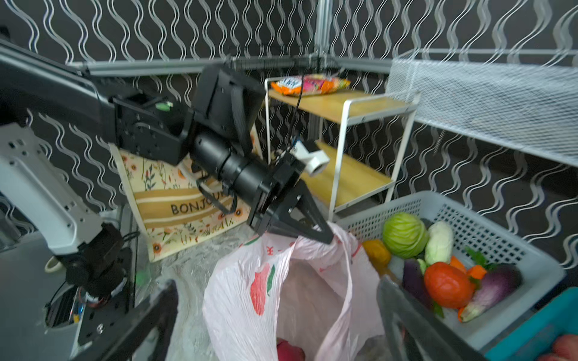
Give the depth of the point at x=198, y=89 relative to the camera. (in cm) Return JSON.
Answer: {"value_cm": 22}
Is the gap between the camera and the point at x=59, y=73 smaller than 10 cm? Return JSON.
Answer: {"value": false}
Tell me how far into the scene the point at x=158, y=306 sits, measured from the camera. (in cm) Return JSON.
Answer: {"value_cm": 8}
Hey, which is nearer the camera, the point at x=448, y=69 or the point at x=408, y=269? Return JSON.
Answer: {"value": "point at x=448, y=69"}
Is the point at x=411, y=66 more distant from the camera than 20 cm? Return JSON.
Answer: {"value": true}
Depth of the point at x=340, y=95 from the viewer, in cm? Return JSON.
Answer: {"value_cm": 48}
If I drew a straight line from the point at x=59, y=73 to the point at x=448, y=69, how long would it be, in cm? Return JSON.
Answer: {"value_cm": 56}
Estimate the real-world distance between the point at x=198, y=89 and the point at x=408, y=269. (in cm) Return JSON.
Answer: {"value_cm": 51}
